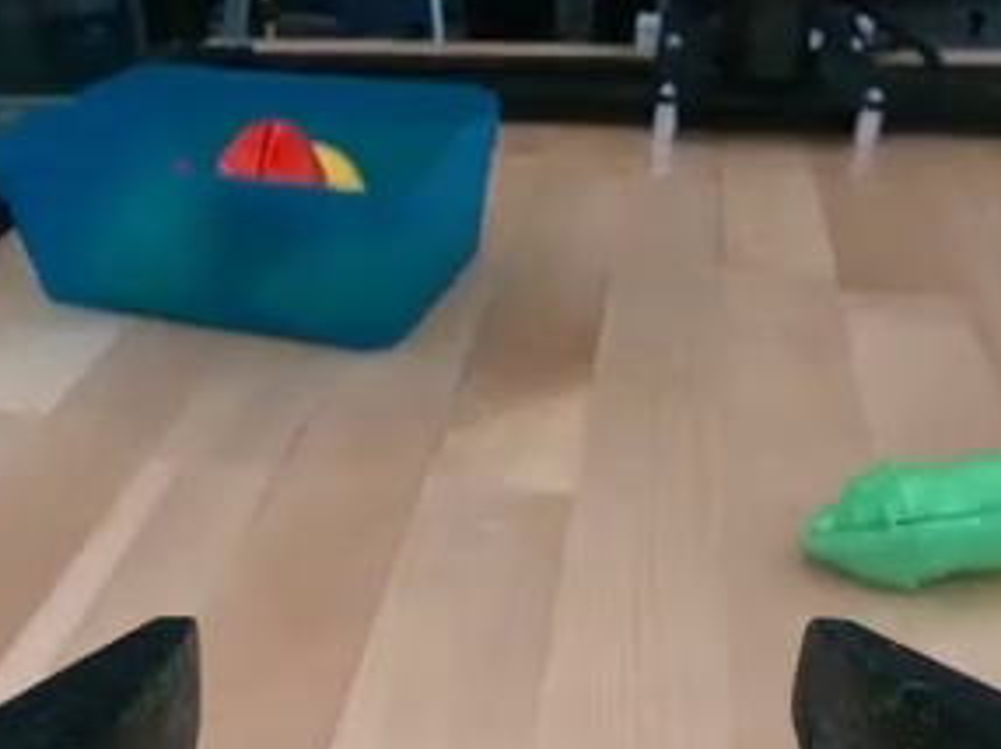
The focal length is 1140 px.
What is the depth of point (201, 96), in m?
0.522
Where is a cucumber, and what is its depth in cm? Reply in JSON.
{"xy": [988, 512], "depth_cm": 29.7}
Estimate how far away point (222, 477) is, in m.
0.364
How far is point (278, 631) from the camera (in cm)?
30.3
